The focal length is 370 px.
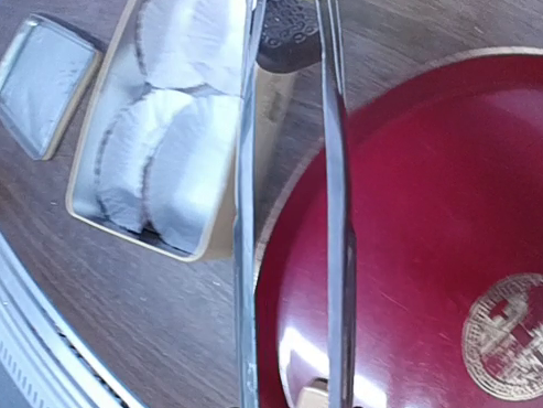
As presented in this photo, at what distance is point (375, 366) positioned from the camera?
0.608 feet

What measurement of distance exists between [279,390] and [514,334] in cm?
13.7

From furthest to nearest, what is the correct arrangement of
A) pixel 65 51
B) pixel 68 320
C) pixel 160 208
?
pixel 65 51 > pixel 68 320 > pixel 160 208

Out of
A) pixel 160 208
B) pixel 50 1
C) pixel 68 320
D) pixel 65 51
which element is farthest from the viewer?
pixel 50 1

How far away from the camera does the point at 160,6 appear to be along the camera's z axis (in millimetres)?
244

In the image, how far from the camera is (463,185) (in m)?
0.179

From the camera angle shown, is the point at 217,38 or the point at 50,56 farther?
the point at 50,56

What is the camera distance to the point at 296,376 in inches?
7.92

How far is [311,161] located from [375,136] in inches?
1.62

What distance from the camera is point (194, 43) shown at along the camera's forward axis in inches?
9.04

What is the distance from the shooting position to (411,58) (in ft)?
0.656

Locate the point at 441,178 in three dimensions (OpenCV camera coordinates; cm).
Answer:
(9.0, -1.4, 18.4)

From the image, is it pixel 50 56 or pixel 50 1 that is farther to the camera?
pixel 50 1

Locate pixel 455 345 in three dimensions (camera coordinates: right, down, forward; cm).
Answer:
(9.7, 7.4, 17.1)

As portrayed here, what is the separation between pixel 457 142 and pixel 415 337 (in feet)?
0.351

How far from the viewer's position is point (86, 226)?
0.281 m

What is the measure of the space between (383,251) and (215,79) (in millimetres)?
149

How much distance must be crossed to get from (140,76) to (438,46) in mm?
206

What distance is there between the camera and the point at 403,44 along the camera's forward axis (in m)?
0.202

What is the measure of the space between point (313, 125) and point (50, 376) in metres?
0.322

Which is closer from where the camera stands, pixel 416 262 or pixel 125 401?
pixel 416 262

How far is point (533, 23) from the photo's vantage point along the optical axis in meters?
0.172

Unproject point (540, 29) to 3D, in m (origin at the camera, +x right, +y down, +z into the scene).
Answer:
(0.162, -0.110, 0.170)
